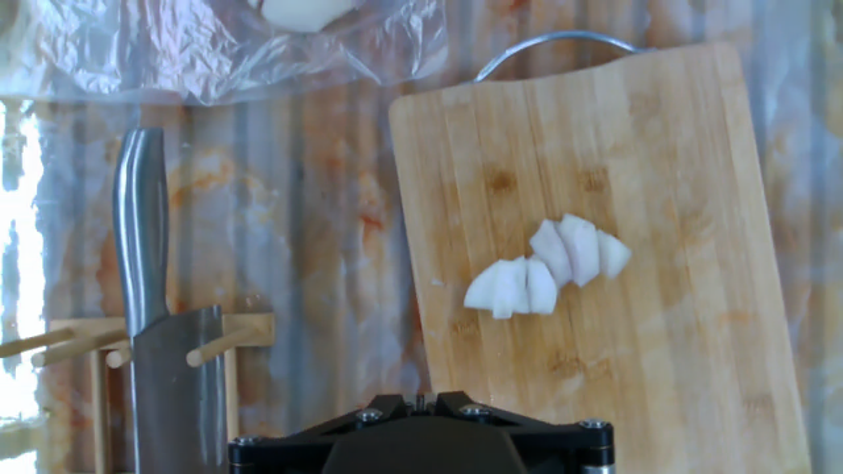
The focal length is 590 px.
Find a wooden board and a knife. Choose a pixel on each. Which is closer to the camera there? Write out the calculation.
Wooden board: pixel (613, 144), depth ≈ 40.0 cm
Knife: pixel (177, 390), depth ≈ 35.9 cm
Depths: 35.9 < 40.0
Closer: knife
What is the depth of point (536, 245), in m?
0.396
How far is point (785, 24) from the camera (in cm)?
41.4
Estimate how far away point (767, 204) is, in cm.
41.5
